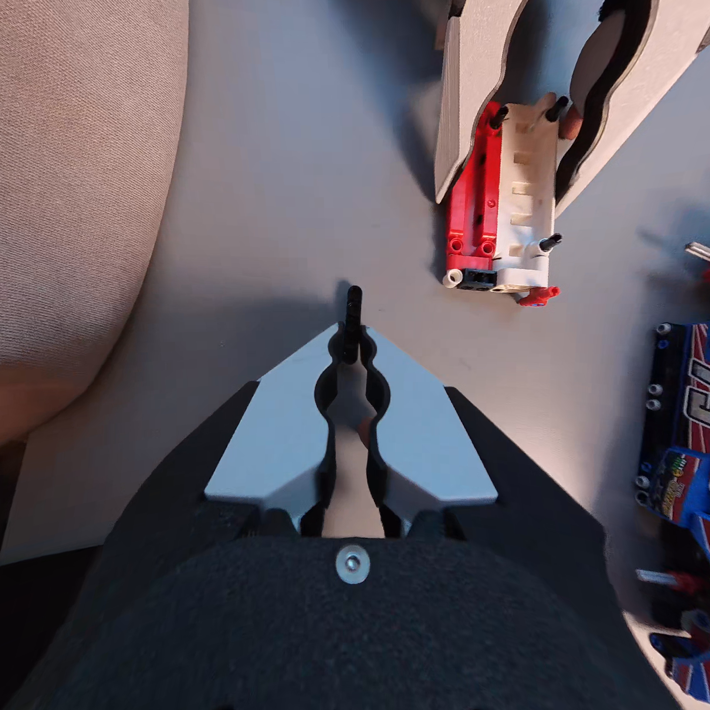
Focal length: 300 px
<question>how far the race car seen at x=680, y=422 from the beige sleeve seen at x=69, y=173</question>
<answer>About 292 mm</answer>
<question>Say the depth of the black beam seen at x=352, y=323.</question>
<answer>About 147 mm</answer>
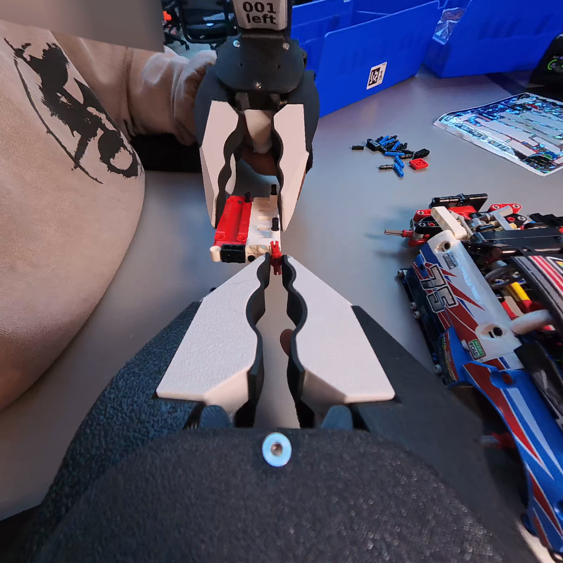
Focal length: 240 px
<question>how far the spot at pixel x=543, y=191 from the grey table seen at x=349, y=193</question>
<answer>About 202 mm</answer>
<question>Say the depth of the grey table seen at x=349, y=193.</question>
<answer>About 283 mm</answer>
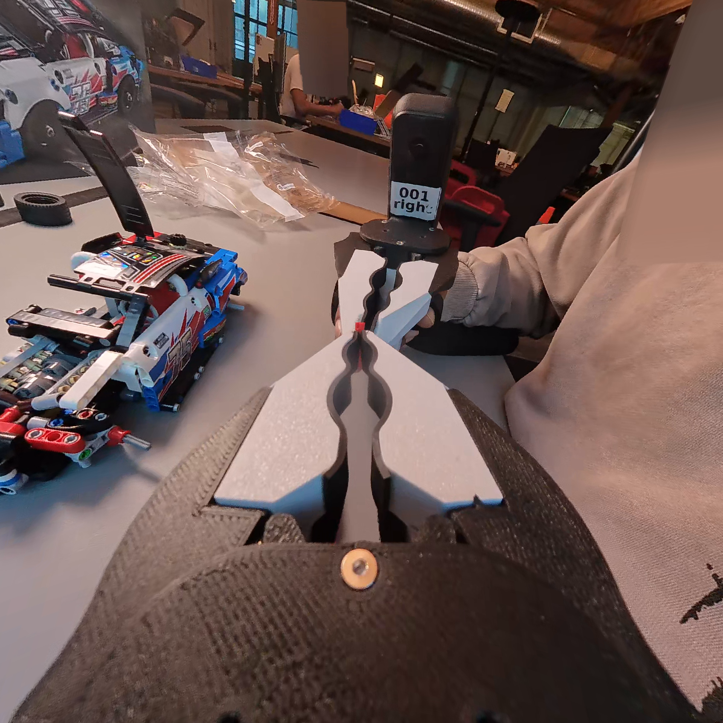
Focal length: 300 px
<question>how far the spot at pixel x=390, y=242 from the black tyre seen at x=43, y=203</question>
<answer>About 413 mm</answer>
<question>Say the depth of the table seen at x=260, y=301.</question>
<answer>About 340 mm</answer>
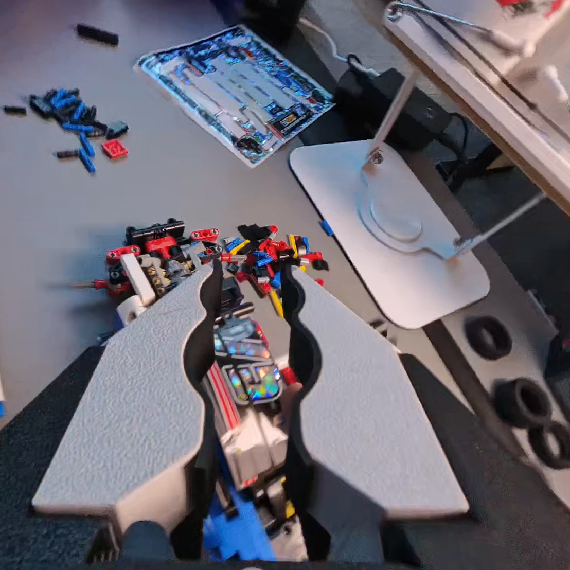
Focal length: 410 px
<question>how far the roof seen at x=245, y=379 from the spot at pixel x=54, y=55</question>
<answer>About 373 mm</answer>
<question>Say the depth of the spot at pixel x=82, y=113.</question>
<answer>About 361 mm</answer>
